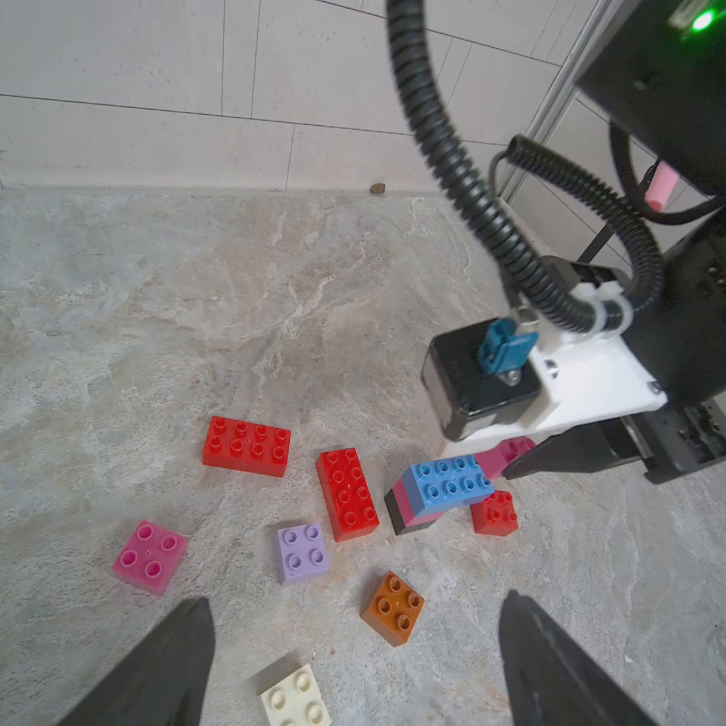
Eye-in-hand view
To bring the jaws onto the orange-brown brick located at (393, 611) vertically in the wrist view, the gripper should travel 16.5 centimeters down.
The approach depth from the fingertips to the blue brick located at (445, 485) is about 16.6 centimeters.
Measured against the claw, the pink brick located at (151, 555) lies left.
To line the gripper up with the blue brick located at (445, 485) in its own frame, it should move 6.2 centimeters right and 10.7 centimeters down.
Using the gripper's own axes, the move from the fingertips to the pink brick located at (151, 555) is 12.6 centimeters left, 11.4 centimeters down and 11.4 centimeters forward.
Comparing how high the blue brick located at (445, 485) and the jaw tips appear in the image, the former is higher.
